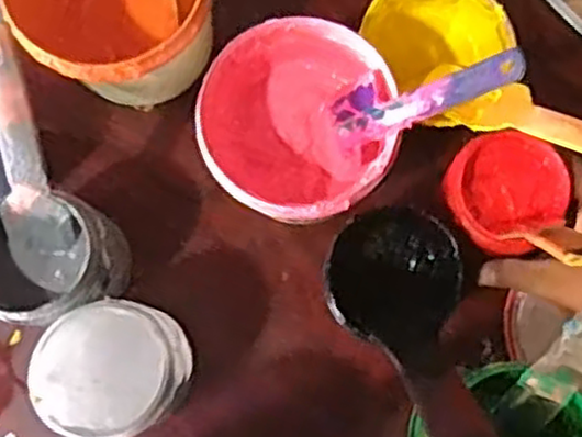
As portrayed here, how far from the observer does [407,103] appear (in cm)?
48.3

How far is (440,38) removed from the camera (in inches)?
23.99

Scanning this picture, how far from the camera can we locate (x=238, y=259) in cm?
61.4

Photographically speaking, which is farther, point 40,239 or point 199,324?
point 199,324

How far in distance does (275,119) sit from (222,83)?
0.180 feet

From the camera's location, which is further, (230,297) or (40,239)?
(230,297)

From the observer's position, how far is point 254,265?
613 mm

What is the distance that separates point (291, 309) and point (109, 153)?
180 millimetres

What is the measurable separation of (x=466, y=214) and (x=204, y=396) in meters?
0.226

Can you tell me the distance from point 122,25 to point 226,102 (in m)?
0.143

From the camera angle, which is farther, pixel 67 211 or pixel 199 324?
pixel 199 324

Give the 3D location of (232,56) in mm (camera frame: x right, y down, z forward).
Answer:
(-38, -106, 531)

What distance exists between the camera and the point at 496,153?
1.752 ft

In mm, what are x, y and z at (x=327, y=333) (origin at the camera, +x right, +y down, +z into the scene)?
(28, 82, 599)

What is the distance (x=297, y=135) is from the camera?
57.2 cm

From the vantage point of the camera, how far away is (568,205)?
52.4 centimetres

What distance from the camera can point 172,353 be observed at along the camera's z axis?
531mm

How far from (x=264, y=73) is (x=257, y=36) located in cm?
4.5

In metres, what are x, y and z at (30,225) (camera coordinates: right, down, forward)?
(-0.162, 0.003, 0.546)

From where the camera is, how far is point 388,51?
2.063 ft

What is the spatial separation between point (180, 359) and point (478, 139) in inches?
9.52
